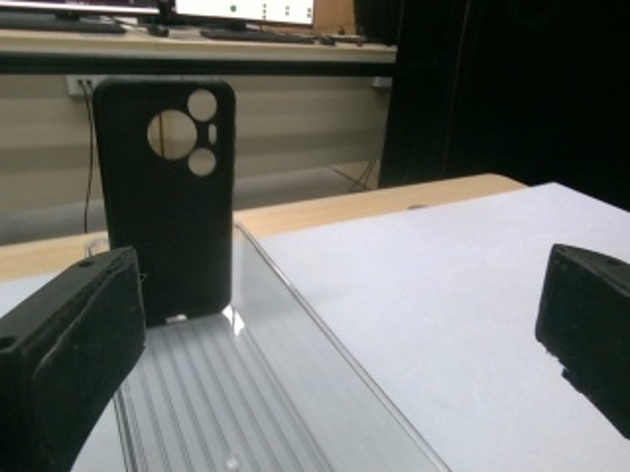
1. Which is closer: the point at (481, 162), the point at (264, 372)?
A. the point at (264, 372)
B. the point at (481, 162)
A
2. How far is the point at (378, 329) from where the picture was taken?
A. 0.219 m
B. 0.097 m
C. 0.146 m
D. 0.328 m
D
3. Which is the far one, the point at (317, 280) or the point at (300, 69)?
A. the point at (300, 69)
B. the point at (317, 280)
A
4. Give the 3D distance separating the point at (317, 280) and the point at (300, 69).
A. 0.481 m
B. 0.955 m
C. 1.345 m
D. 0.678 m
B
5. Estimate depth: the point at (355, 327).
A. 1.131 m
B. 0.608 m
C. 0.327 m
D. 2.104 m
C
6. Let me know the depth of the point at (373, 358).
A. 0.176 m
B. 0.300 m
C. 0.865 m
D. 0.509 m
B
